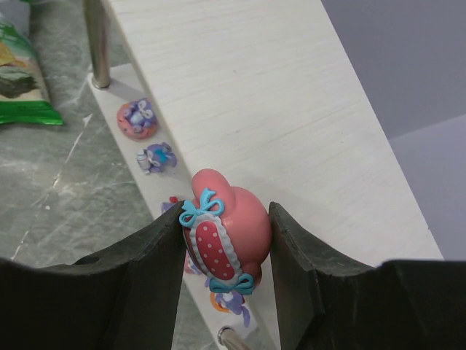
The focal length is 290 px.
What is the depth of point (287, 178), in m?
0.231
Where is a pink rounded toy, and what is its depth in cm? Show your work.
Location: (226, 222)
Opposite edges: (210, 278), (238, 187)
Size in the image = sqrt((238 - 210)^2 + (278 - 187)^2) = 95 px
Real size: about 4.2 cm
Depth = focal length * real size / size in the image = 290 * 4.2 / 95 = 12.8 cm
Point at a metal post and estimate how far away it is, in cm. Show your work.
Location: (97, 23)
Opposite edges: (89, 45), (109, 42)
Size in the image = sqrt((109 - 89)^2 + (45 - 42)^2) = 20 px
Real size: about 2.4 cm
Depth = focal length * real size / size in the image = 290 * 2.4 / 20 = 34.8 cm
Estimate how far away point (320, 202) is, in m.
0.240
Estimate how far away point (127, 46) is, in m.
0.203
